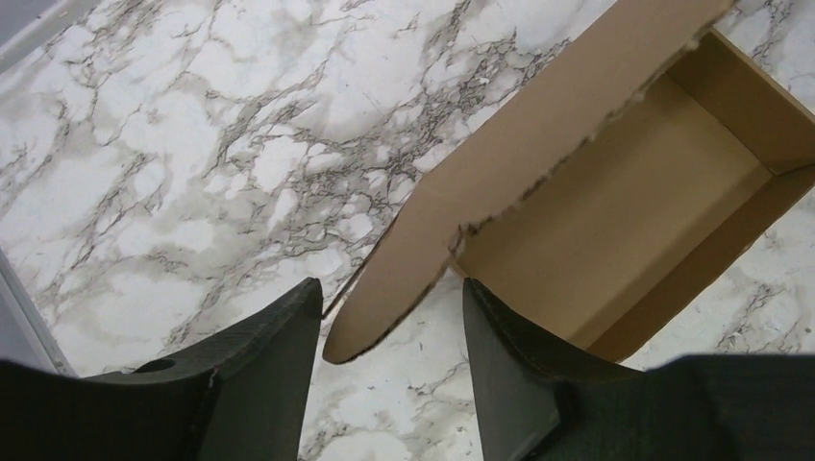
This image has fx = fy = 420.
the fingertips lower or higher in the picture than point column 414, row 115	lower
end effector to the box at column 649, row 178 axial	7.1 in
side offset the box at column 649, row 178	8.3 in right
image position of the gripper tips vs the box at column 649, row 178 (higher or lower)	lower
